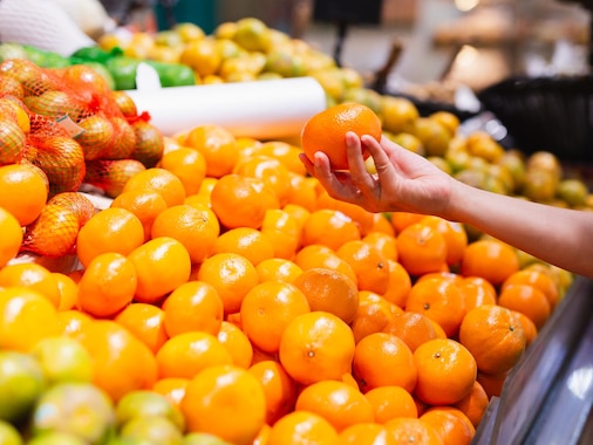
the orange at 336,130 width estimate - 72 millimeters
longest side of the orange in mesh bag at 59,225 - 67 millimeters
front-most of the orange in mesh bag at 59,225, the white paper roll - the orange in mesh bag
